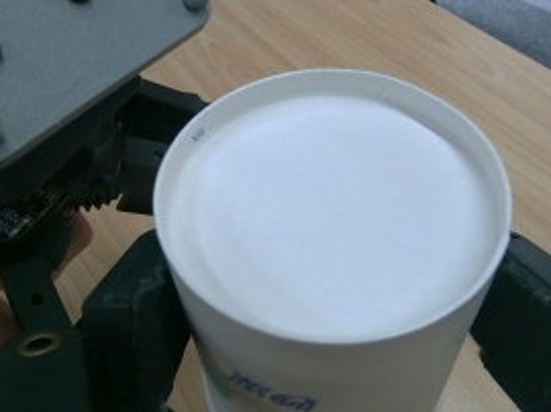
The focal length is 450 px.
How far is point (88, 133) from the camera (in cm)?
9.2
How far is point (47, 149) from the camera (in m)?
0.087
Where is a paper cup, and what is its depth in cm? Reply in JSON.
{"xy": [333, 207], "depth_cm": 7.3}
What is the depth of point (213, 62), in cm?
39.4
